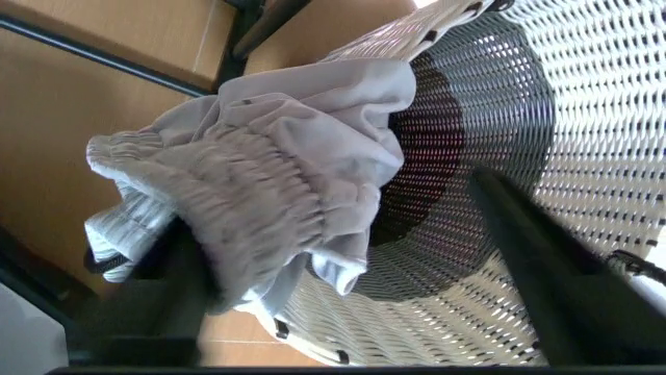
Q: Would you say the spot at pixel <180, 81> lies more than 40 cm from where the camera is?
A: yes
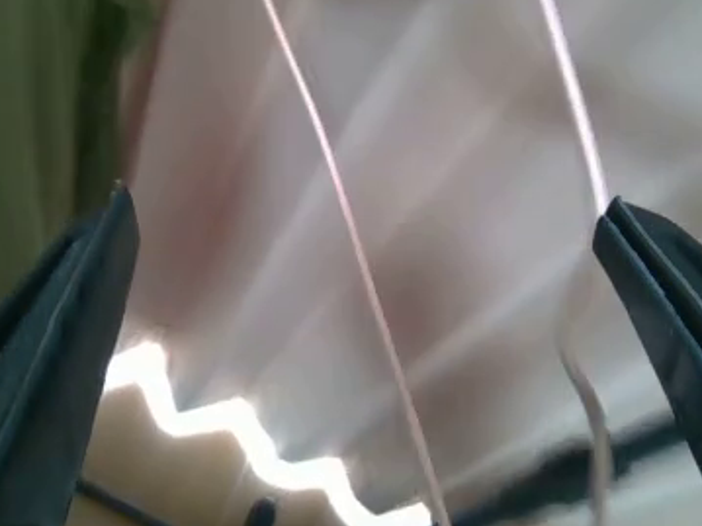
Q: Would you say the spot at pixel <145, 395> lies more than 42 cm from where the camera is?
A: yes
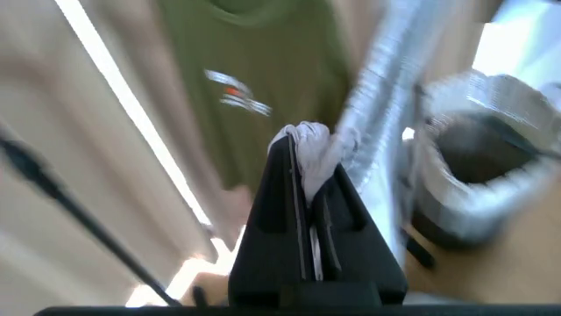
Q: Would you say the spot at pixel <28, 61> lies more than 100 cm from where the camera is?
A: no
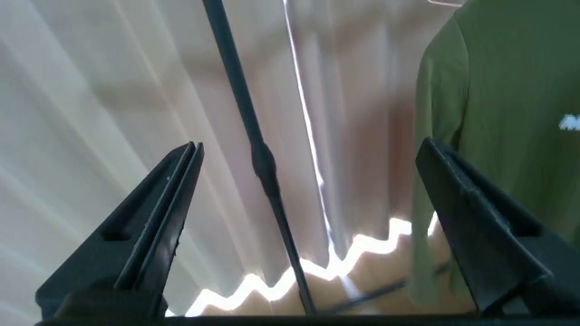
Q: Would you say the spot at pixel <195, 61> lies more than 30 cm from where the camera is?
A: yes
